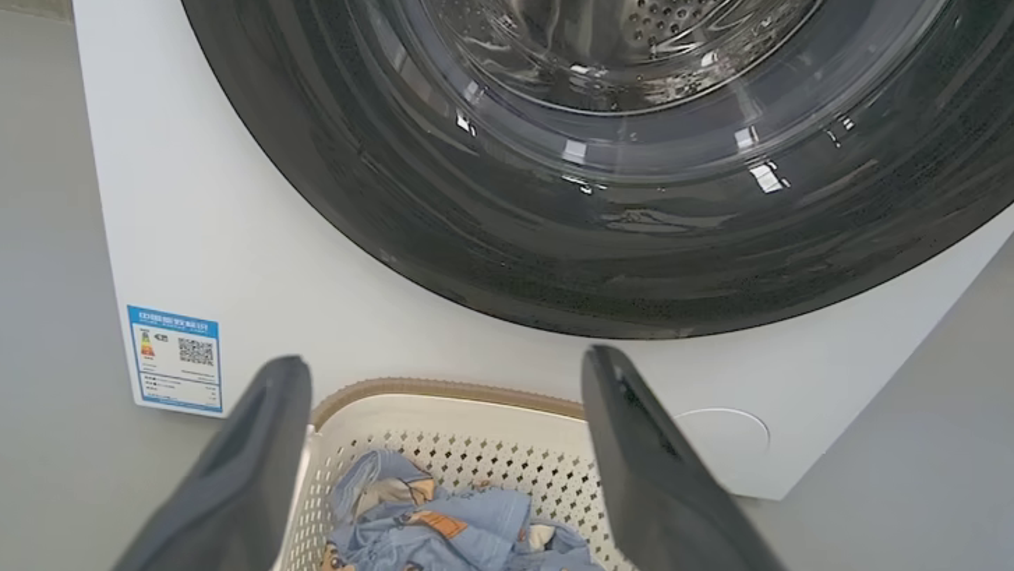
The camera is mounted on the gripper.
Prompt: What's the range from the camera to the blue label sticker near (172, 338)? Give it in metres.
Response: ~0.497 metres

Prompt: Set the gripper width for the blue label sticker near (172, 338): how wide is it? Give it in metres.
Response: ~0.067 metres

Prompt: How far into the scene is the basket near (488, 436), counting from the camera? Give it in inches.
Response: ~19.8 inches

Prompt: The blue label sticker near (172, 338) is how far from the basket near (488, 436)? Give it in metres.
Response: ~0.240 metres

